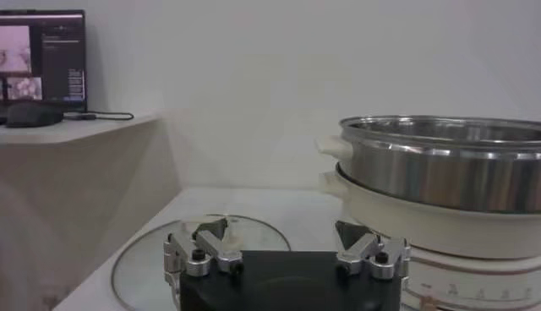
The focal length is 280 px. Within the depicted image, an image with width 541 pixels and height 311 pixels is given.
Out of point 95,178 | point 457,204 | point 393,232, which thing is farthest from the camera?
point 95,178

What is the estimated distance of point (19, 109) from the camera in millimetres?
482

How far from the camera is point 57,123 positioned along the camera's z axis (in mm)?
534

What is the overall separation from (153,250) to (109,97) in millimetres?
500

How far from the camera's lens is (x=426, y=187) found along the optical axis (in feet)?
0.974

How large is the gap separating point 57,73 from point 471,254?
0.933m

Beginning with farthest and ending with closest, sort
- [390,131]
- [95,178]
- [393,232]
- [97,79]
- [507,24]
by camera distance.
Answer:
[95,178] → [97,79] → [507,24] → [390,131] → [393,232]

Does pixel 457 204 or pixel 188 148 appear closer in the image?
pixel 457 204

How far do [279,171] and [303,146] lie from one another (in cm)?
9.5

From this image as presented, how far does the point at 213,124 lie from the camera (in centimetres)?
75.4

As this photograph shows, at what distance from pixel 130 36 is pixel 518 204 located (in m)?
0.847

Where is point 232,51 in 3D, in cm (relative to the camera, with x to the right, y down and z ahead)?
(-9.7, -27.6, 71.2)

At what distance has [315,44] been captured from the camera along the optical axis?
0.692m

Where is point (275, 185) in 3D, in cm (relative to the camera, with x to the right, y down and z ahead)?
(1.3, 7.0, 77.1)

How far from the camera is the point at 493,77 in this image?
665 mm

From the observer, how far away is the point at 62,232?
86.8 cm

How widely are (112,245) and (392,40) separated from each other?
0.984 meters

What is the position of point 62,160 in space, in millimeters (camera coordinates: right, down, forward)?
(-612, 3, 814)

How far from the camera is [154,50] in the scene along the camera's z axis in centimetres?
72.9

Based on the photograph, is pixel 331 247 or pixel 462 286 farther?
pixel 331 247

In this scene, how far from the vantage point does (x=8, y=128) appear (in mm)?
468

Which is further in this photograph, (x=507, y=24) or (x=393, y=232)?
(x=507, y=24)

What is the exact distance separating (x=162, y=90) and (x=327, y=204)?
1.718ft
